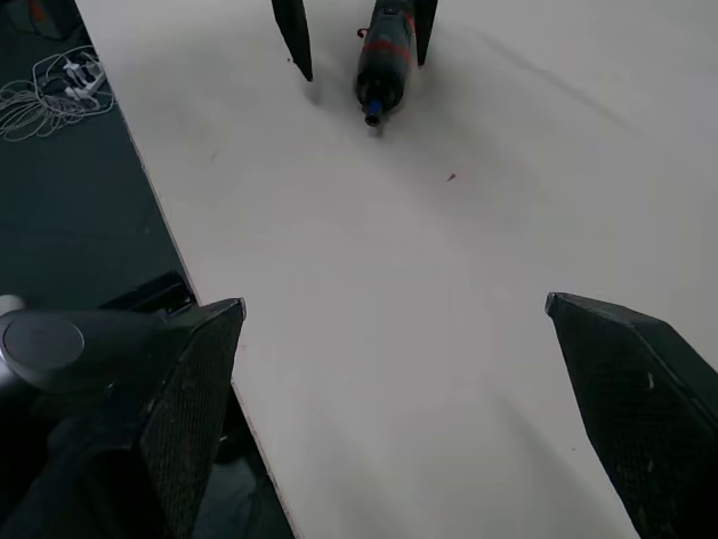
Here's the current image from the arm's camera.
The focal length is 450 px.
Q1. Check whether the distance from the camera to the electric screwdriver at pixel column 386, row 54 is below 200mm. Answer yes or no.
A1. no

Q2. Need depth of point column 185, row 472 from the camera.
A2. approximately 67mm

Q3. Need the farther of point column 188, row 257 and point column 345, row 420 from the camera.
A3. point column 188, row 257

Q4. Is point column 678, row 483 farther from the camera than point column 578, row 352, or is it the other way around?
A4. point column 578, row 352

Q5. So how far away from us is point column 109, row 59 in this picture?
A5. approximately 358mm

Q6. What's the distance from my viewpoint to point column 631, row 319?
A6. approximately 77mm

